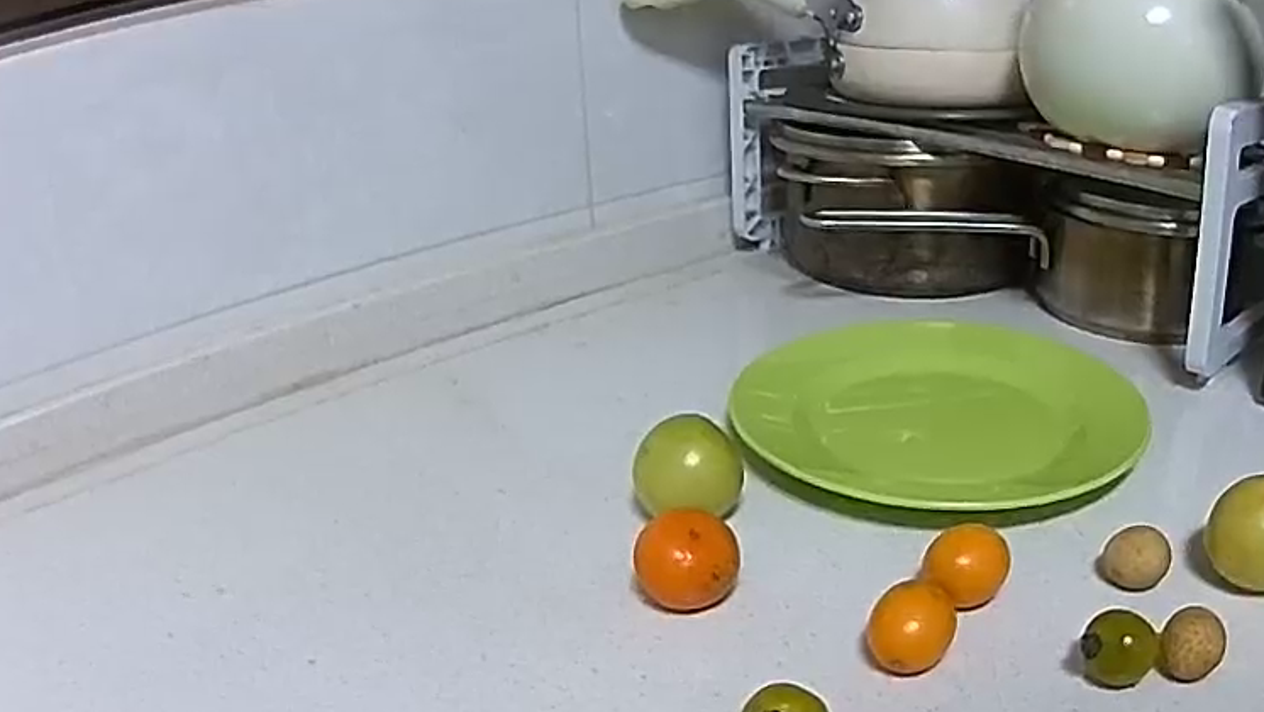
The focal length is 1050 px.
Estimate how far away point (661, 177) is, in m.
0.787
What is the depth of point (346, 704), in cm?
36.3
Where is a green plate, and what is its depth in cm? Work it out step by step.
Location: (936, 419)
Edge pixels: (725, 411), (1150, 437)
Span in pixels = √((1150 − 725)² + (437 − 411)²) = 426 px
Physical span ≈ 21.6 cm
Depth = focal length × physical span / span in pixels = 1050 × 21.6 / 426 = 53.2 cm
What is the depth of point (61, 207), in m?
0.498
